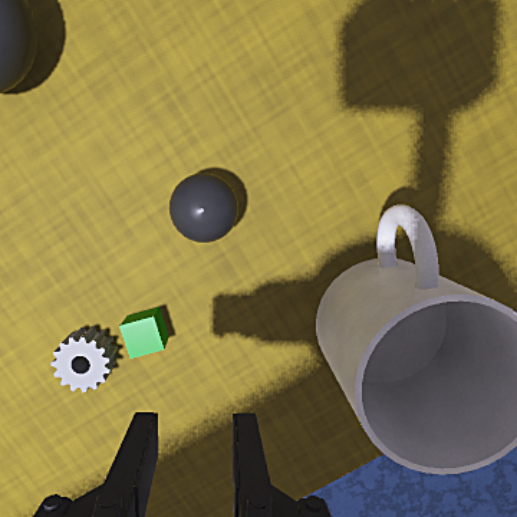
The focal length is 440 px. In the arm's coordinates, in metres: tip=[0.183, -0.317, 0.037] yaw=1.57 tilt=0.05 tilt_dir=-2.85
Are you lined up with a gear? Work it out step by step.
Gear: pixel (79, 366)
Spot straight below the gripper: (209, 330)
Gap right in the picture ≈ -0.081 m
Gap up in the picture ≈ -0.021 m
Picture right, in the arm's axes = (cos(yaw), sin(yaw)) = (cos(1.57), sin(1.57)) = (0.001, 1.000)
Picture up, in the arm's axes = (-sin(yaw), cos(yaw)) = (-1.000, 0.001)
Move = gap right × picture right + gap up × picture up = -0.081 × (0.001, 1.000) + (-0.021) × (-1.000, 0.001) = (0.021, -0.081) m
Target = tip + move = (0.183, -0.317) + (0.021, -0.081) = (0.204, -0.398) m
Distance to move = √(0.021² + (-0.081)²) = 0.084 m
Lined up (within 0.02 m)? 0.084 ≥ 0.02, so no
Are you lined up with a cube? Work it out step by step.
Cube: pixel (144, 332)
Spot straight below the gripper: (209, 330)
Gap right in the picture ≈ -0.038 m
Gap up in the picture ≈ 0.005 m
Picture right, in the arm's axes = (cos(yaw), sin(yaw)) = (cos(1.57), sin(1.57)) = (0.001, 1.000)
Picture up, in the arm's axes = (-sin(yaw), cos(yaw)) = (-1.000, 0.001)
Move = gap right × picture right + gap up × picture up = -0.038 × (0.001, 1.000) + 0.005 × (-1.000, 0.001) = (-0.005, -0.038) m
Target = tip + move = (0.183, -0.317) + (-0.005, -0.038) = (0.178, -0.355) m
Distance to move = √((-0.005)² + (-0.038)²) = 0.038 m
Lined up (within 0.02 m)? 0.038 ≥ 0.02, so no
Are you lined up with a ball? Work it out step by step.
Ball: pixel (203, 207)
Spot straight below the gripper: (209, 330)
Gap right in the picture ≈ -0.002 m
Gap up in the picture ≈ 0.081 m
Picture right, in the arm's axes = (cos(yaw), sin(yaw)) = (cos(1.57), sin(1.57)) = (0.001, 1.000)
Picture up, in the arm's axes = (-sin(yaw), cos(yaw)) = (-1.000, 0.001)
Move = gap right × picture right + gap up × picture up = -0.002 × (0.001, 1.000) + 0.081 × (-1.000, 0.001) = (-0.081, -0.002) m
Target = tip + move = (0.183, -0.317) + (-0.081, -0.002) = (0.102, -0.319) m
Distance to move = √((-0.081)² + (-0.002)²) = 0.081 m
Lined up (within 0.02 m)? 0.081 ≥ 0.02, so no
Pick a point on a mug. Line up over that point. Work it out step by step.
Mug: pixel (432, 359)
Spot straight below the gripper: (209, 330)
Gap right in the picture ≈ 0.144 m
Gap up in the picture ≈ -0.017 m
Picture right, in the arm's axes = (cos(yaw), sin(yaw)) = (cos(1.57), sin(1.57)) = (0.001, 1.000)
Picture up, in the arm's axes = (-sin(yaw), cos(yaw)) = (-1.000, 0.001)
Move = gap right × picture right + gap up × picture up = 0.144 × (0.001, 1.000) + (-0.017) × (-1.000, 0.001) = (0.017, 0.144) m
Target = tip + move = (0.183, -0.317) + (0.017, 0.144) = (0.200, -0.173) m
Distance to move = √(0.017² + 0.144²) = 0.145 m
Lined up before the move (within 0.02 m)? 0.145 ≥ 0.02, so no
